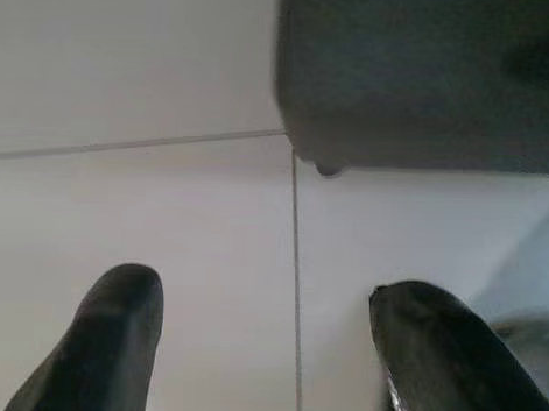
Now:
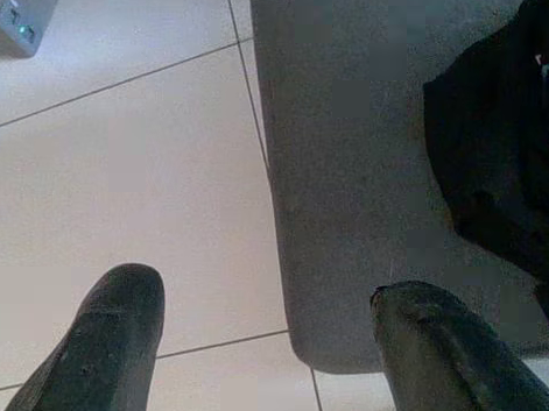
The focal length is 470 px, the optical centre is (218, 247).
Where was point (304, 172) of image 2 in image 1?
out of view
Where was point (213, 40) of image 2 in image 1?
out of view
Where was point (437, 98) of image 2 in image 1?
out of view
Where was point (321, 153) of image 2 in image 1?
out of view
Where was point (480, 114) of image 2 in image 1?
out of view
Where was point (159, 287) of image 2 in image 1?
on the gripper
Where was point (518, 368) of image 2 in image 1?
on the gripper
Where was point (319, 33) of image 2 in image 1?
out of view
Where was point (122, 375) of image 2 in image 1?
on the gripper
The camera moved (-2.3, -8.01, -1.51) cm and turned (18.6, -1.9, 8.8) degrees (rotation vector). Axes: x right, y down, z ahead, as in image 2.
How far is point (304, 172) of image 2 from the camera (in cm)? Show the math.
In image 1: out of view, so can't triangulate
Estimated depth ≈ 41.7 cm
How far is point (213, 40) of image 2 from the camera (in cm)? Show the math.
In image 1: out of view, so can't triangulate
Estimated depth ≈ 96.7 cm
